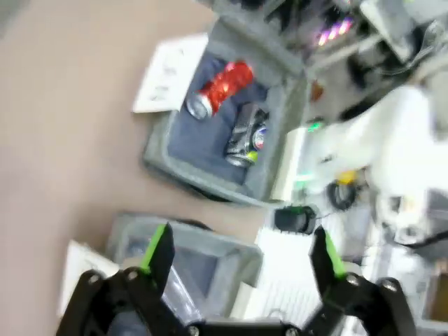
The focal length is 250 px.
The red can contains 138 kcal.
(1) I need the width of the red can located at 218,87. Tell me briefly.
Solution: Around 4 cm across.
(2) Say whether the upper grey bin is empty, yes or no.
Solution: No, it holds cans.
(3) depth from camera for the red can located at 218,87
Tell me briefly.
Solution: 41 cm.
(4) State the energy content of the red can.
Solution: 138 kcal
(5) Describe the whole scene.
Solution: Black gripper fingers with green strips reach in over a tan surface holding two grey bins. The upper bin contains drink cans, while the lower one holds something clear and plastic-looking. A white robot arm and a blurry clutter of cables and equipment fill the right side.
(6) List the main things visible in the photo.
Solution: Grey bins, drink cans, paper labels, black gripper fingers, a white robot arm, cables
